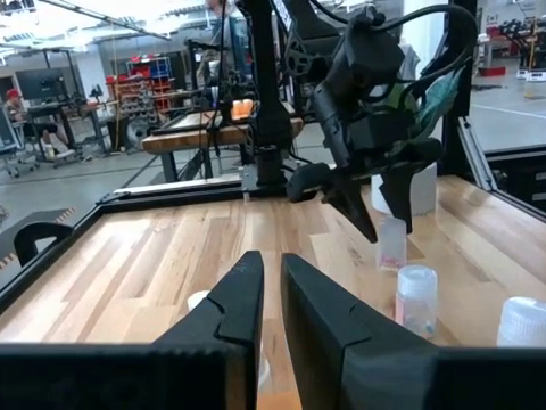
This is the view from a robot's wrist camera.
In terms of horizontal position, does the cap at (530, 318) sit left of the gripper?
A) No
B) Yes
A
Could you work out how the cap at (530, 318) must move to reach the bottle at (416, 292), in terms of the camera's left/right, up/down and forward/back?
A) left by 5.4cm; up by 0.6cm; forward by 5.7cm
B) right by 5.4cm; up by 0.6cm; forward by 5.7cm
A
